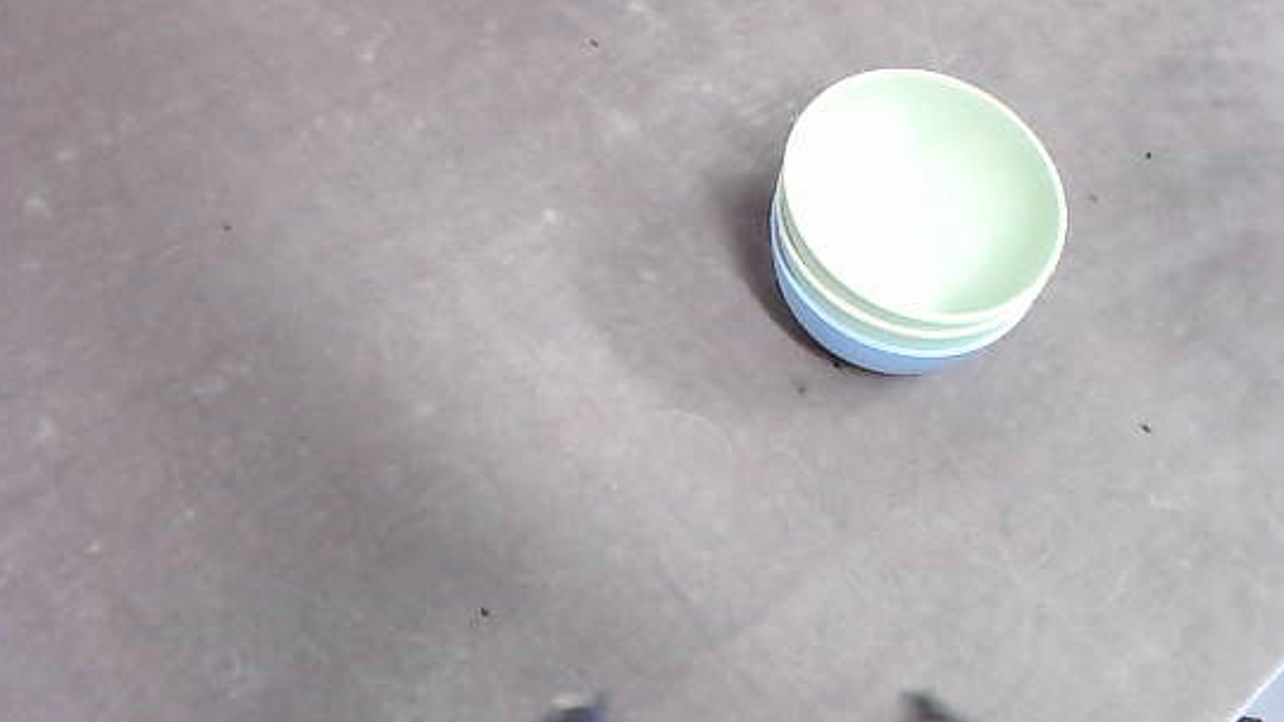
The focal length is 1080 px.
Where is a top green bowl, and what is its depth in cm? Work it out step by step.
Pixel: (925, 196)
Opposite edges: (794, 131), (1054, 261)
Size in the image = sqrt((1054 - 794)**2 + (261 - 131)**2) = 291 px
Actual size ~ 14.2 cm
Depth = focal length * actual size / size in the image = 1080 * 14.2 / 291 = 52.7 cm
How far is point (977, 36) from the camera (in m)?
0.678
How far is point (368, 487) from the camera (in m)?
0.500
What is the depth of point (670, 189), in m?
0.593
